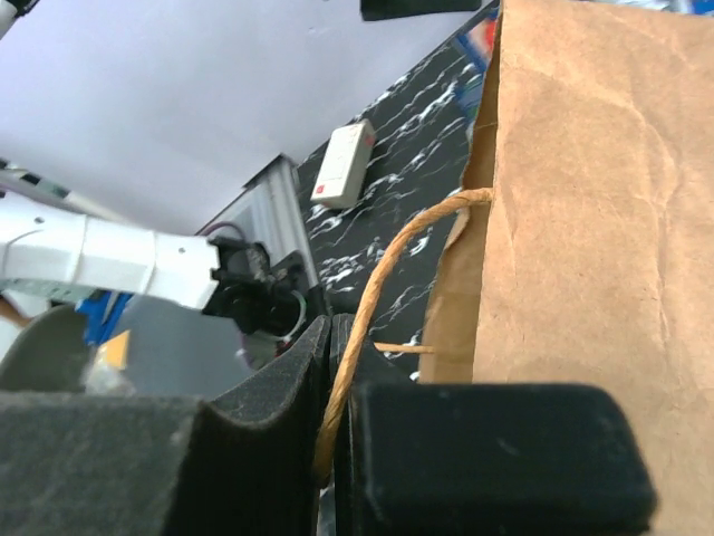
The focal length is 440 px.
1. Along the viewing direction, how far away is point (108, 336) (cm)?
Measured from the camera, point (108, 336) is 89.8 centimeters away.
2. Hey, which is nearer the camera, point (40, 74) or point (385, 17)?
Between point (40, 74) and point (385, 17), the one more in the foreground is point (385, 17).
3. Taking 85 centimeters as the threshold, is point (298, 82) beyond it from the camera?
No
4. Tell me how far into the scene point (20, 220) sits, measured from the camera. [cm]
The depth of point (20, 220) is 35.8 centimeters.
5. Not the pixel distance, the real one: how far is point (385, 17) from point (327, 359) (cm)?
Measured point to point, point (385, 17) and point (327, 359) are 27.0 centimeters apart.
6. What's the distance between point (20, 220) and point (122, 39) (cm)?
Taking depth into account, point (20, 220) and point (122, 39) are 31.9 centimeters apart.
